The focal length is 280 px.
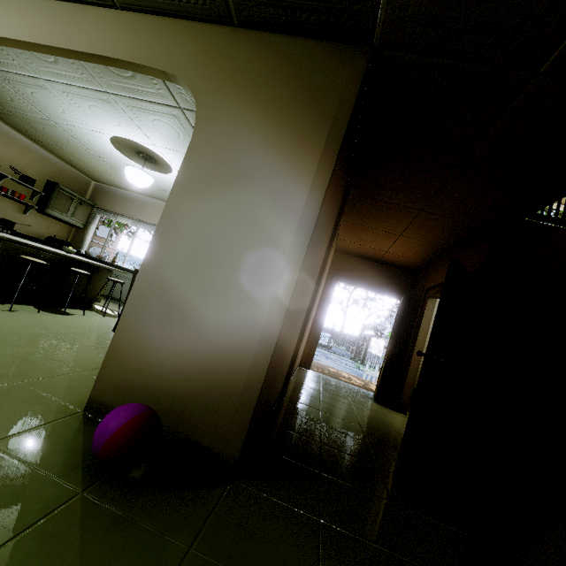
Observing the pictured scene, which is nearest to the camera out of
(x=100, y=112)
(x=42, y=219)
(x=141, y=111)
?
(x=141, y=111)

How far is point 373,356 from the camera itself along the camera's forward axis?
3105 cm

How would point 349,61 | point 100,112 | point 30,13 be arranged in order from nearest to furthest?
point 349,61
point 30,13
point 100,112

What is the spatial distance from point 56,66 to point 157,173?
234 centimetres

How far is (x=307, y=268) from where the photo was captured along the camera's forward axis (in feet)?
6.84

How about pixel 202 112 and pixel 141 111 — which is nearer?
pixel 202 112

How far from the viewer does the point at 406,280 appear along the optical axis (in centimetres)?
635

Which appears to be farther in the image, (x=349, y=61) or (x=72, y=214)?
(x=72, y=214)

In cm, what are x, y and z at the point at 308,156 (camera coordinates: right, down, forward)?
(16, -81, 182)

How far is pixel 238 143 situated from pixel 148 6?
4.45 ft

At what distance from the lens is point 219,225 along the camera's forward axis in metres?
1.82

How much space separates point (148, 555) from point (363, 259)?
20.4ft

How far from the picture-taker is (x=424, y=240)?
4.54 meters

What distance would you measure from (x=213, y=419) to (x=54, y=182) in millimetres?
7749

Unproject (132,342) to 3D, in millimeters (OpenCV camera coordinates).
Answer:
(-942, 373, 1769)

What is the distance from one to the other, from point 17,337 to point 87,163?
5.28m

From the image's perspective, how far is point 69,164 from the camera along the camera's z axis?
686 centimetres

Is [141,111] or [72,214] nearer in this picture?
[141,111]

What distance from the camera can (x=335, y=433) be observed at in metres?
2.82

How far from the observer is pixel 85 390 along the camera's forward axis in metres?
2.01

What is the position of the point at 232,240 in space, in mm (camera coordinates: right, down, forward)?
(-322, -266, 1791)

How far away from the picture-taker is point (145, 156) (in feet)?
15.9

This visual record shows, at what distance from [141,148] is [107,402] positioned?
4.31 m
